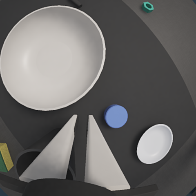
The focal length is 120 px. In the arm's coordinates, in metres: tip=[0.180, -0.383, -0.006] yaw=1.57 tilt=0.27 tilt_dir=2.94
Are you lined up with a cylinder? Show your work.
Cylinder: pixel (115, 116)
Going straight down, the gripper lands at: (83, 111)
Error right in the image ≈ 0.055 m
Error up in the image ≈ -0.005 m
Image right, in the arm's axes = (cos(yaw), sin(yaw)) = (cos(1.57), sin(1.57)) = (0.001, 1.000)
Image up, in the arm's axes = (-sin(yaw), cos(yaw)) = (-1.000, 0.001)
Move = error right × image right + error up × image up = 0.055 × (0.001, 1.000) + (-0.005) × (-1.000, 0.001) = (0.005, 0.055) m
Goal = tip + move = (0.180, -0.383) + (0.005, 0.055) = (0.185, -0.328) m
Length of the move = √(0.005² + 0.055²) = 0.055 m
Lined up (within 0.02 m)? 0.055 ≥ 0.02, so no
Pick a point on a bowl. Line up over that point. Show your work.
Bowl: pixel (52, 57)
Going straight down, the gripper lands at: (83, 111)
Error right in the image ≈ -0.060 m
Error up in the image ≈ 0.100 m
Image right, in the arm's axes = (cos(yaw), sin(yaw)) = (cos(1.57), sin(1.57)) = (0.001, 1.000)
Image up, in the arm's axes = (-sin(yaw), cos(yaw)) = (-1.000, 0.001)
Move = error right × image right + error up × image up = -0.060 × (0.001, 1.000) + 0.100 × (-1.000, 0.001) = (-0.100, -0.060) m
Goal = tip + move = (0.180, -0.383) + (-0.100, -0.060) = (0.080, -0.443) m
Length of the move = √((-0.100)² + (-0.060)²) = 0.117 m
Already lined up (within 0.02 m)? 0.117 ≥ 0.02, so no
